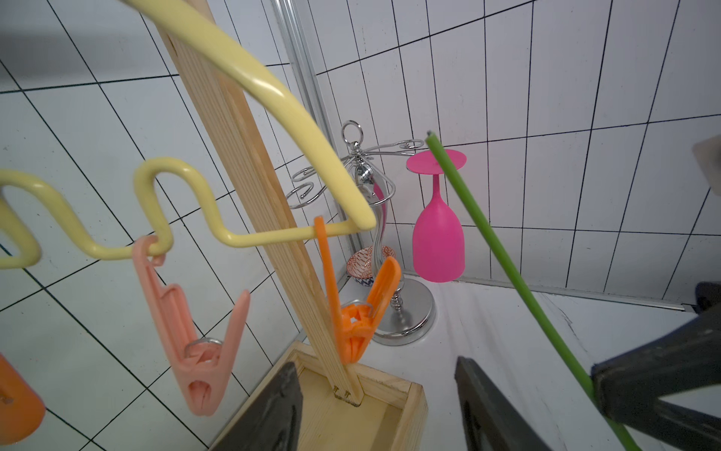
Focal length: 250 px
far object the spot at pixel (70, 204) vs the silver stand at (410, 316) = The silver stand at (410, 316)
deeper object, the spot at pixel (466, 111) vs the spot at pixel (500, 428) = The spot at pixel (466, 111)
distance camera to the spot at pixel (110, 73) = 0.284 m
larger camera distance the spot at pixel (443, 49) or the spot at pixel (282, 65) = The spot at pixel (282, 65)
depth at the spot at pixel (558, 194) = 0.426 m
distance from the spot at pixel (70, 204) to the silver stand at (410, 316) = 0.462 m
